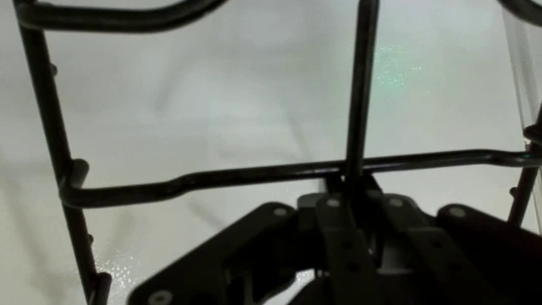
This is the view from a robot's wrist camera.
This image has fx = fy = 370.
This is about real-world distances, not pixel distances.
As the crow flies, the point at (321, 151) to the point at (185, 77) is 138 mm.
Of the point at (279, 289) and the point at (321, 151), the shallower in depth is the point at (279, 289).
The distance from the camera to the point at (185, 77) minus the distance to the point at (539, 242) comes out to 216 mm.
Comparing the point at (514, 25) and the point at (338, 240), the more distant object is the point at (514, 25).
The image puts the point at (448, 80) at a depth of 369 mm.
distance from the point at (279, 289) to the point at (448, 80) is roughly 325 mm
